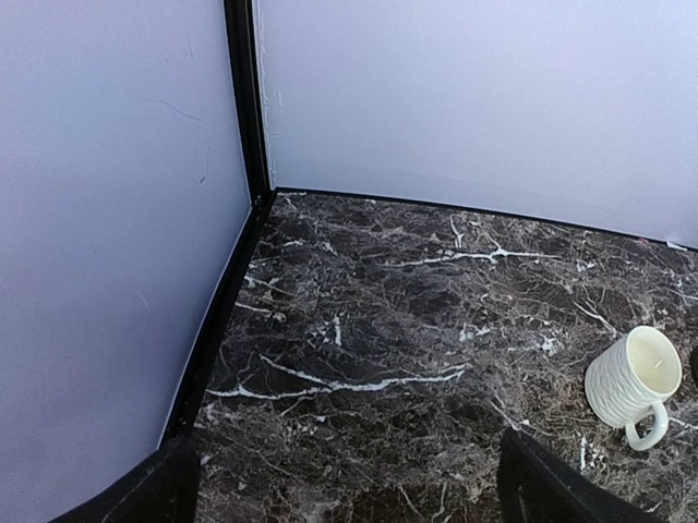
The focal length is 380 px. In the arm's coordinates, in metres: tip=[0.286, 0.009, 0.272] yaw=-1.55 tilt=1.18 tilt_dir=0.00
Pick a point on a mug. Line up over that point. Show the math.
Mug: pixel (630, 380)
Going straight down, the gripper lands at: (335, 522)
Gap right in the picture ≈ 0.303 m
Gap up in the picture ≈ 0.086 m
Picture right, in the arm's axes = (cos(yaw), sin(yaw)) = (cos(-1.55), sin(-1.55)) = (0.021, -1.000)
Picture up, in the arm's axes = (-sin(yaw), cos(yaw)) = (1.000, 0.021)
Move = gap right * picture right + gap up * picture up = 0.303 * (0.021, -1.000) + 0.086 * (1.000, 0.021) = (0.092, -0.301) m
Goal = tip + move = (0.286, 0.009) + (0.092, -0.301) = (0.378, -0.292) m
Distance to move = sqrt(0.092^2 + (-0.301)^2) = 0.315 m
Lined up before the move (within 0.02 m)? 0.315 >= 0.02, so no
